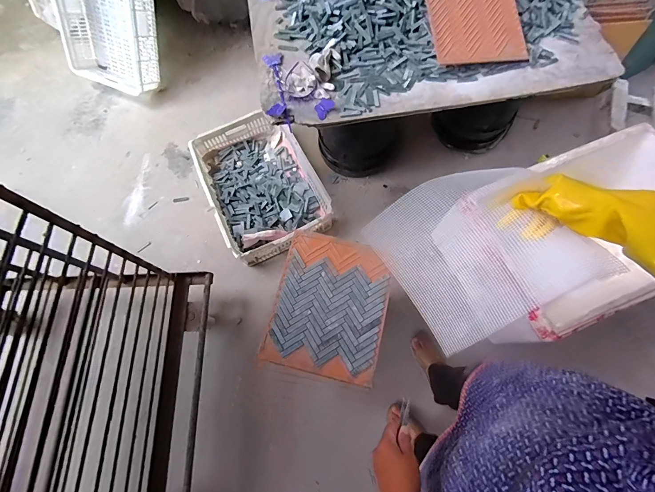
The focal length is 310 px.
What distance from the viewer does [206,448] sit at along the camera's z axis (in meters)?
0.981

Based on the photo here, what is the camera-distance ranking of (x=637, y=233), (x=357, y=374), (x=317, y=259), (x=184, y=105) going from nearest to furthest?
1. (x=637, y=233)
2. (x=357, y=374)
3. (x=317, y=259)
4. (x=184, y=105)

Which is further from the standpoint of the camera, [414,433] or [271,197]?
[271,197]

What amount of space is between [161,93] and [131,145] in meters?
0.295

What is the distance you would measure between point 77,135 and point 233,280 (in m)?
0.948

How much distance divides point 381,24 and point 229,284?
3.326ft

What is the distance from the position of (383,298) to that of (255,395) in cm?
67.0

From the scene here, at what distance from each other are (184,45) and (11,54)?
29.36 inches

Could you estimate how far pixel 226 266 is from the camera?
47.53 inches

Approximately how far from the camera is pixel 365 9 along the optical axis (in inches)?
36.72

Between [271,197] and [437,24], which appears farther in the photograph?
[271,197]

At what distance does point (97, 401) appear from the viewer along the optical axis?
765mm

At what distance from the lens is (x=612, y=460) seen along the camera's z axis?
0.895 ft

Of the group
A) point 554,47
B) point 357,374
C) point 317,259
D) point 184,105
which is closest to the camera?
point 357,374

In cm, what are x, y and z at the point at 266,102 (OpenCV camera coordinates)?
(-18.0, -42.8, 92.9)

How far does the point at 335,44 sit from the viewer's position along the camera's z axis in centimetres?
92.5

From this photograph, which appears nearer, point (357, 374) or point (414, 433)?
point (357, 374)

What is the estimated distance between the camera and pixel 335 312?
0.824 metres

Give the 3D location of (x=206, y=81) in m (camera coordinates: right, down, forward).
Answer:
(-0.574, -0.781, 1.485)

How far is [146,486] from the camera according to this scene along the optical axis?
813 mm

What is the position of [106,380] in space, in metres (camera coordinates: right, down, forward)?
(-0.574, 0.350, 0.812)

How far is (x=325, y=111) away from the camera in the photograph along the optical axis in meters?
0.908

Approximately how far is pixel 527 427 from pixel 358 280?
19.76 inches
